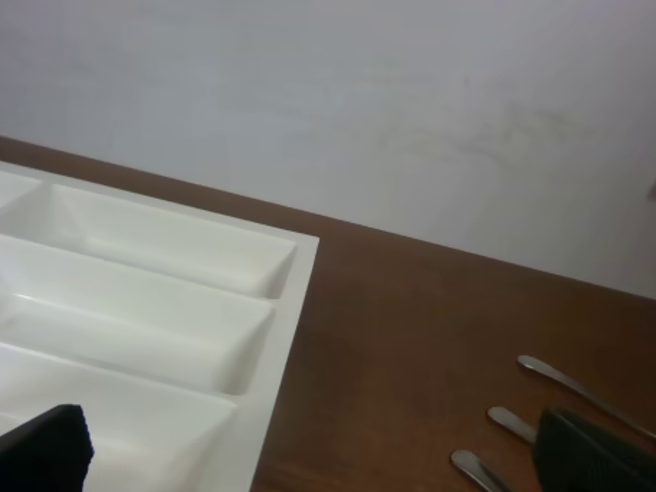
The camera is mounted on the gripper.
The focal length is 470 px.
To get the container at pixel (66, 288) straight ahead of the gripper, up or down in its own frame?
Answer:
Down
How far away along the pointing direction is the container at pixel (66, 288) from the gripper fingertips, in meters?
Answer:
0.244 m
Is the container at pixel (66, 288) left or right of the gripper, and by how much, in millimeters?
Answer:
Left: 187 mm
